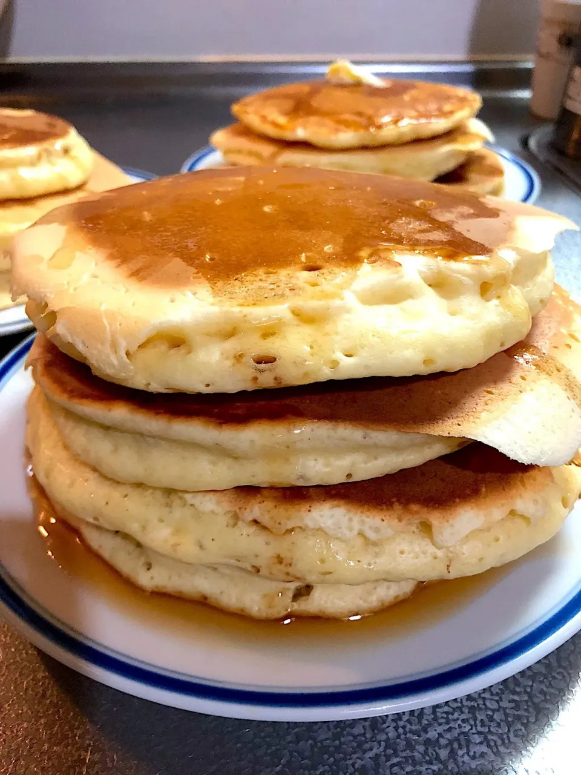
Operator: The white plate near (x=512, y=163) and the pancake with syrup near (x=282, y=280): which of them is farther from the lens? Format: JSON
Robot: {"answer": "white plate"}
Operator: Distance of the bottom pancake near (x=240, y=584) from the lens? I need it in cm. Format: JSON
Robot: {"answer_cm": 25.8}
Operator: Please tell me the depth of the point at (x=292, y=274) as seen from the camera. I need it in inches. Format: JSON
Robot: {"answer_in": 9.5}
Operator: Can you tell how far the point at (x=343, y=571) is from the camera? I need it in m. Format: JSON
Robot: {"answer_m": 0.245}
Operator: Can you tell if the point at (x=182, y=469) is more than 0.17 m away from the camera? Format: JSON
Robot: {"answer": true}
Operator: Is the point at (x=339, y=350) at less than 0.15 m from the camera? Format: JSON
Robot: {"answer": false}
